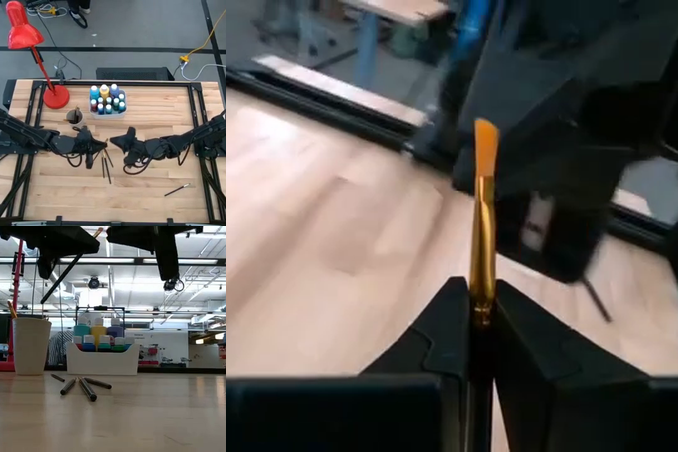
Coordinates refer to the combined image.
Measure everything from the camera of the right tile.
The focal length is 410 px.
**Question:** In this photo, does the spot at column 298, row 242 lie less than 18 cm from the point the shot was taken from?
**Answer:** nope

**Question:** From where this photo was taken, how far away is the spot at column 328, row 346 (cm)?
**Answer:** 32 cm

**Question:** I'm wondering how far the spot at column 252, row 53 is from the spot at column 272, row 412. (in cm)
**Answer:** 342 cm

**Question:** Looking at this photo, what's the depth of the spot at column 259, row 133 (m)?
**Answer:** 0.54 m

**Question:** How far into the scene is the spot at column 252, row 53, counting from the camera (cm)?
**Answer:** 288 cm

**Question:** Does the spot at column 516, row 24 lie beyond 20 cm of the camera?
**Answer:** nope

